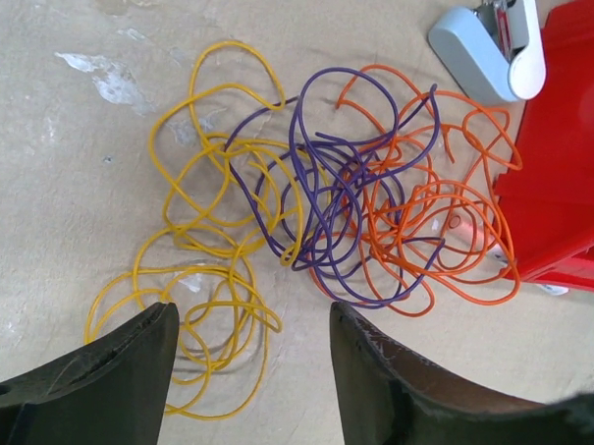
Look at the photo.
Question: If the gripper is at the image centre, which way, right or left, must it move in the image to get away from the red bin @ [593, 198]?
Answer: Left.

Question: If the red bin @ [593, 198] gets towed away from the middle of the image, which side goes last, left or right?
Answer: Left.

